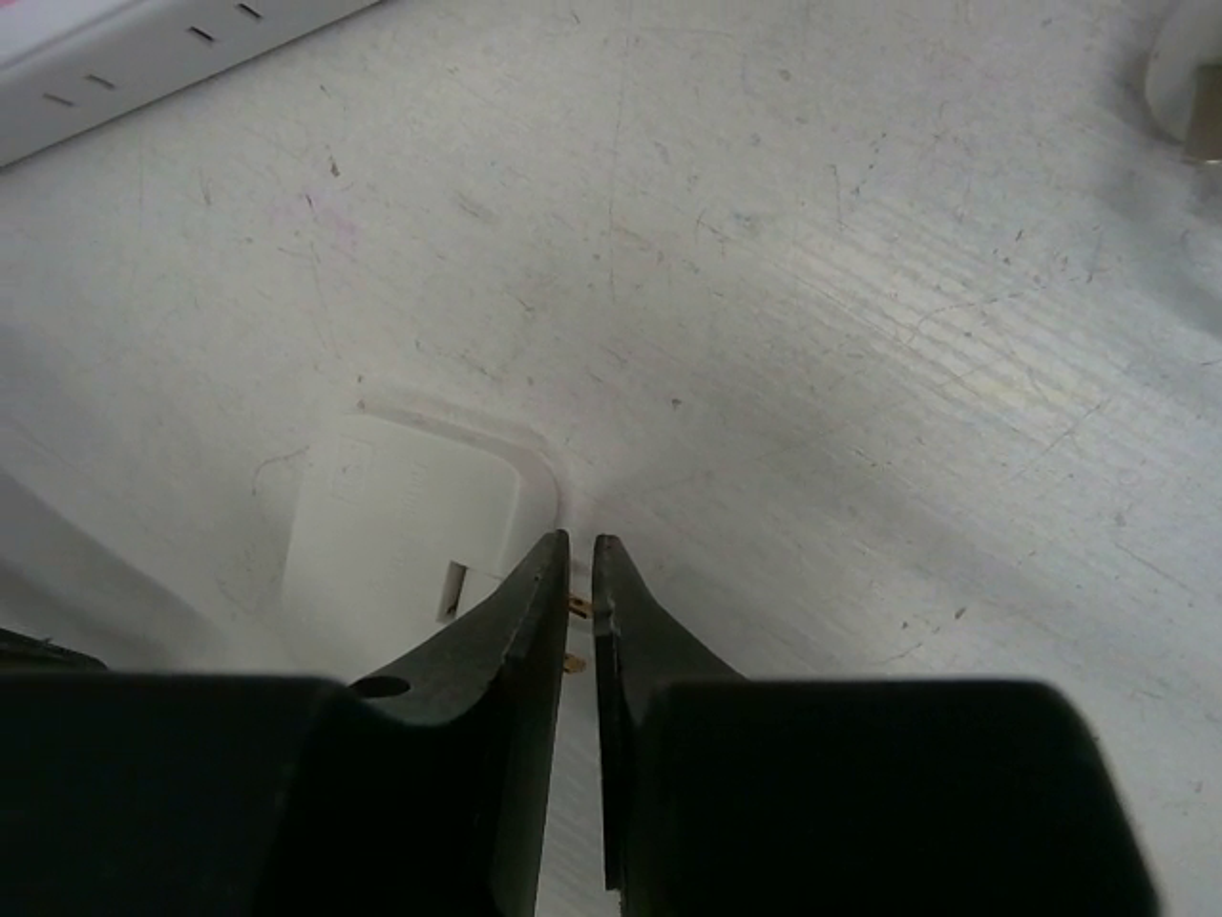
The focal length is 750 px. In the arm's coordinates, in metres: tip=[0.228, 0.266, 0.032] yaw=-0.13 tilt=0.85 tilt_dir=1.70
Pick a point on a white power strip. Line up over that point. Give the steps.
White power strip: at (83, 62)
Spot straight below the gripper: (604, 539)
Offset right in the picture: about -0.109 m
Offset up in the picture: about 0.102 m
Picture right, in the arm's axes = (cos(yaw), sin(yaw)) = (cos(-0.13), sin(-0.13)) = (0.992, -0.130)
Picture up, in the arm's axes = (-sin(yaw), cos(yaw)) = (0.130, 0.992)
Move = offset right * picture right + offset up * picture up = -0.109 * (0.992, -0.130) + 0.102 * (0.130, 0.992) = (-0.095, 0.115) m
New position = tip + move = (0.228, 0.266) + (-0.095, 0.115) = (0.133, 0.381) m
Length of the move = sqrt((-0.095)^2 + 0.115^2) = 0.149 m
Already lined up (within 0.02 m)? 0.149 >= 0.02, so no
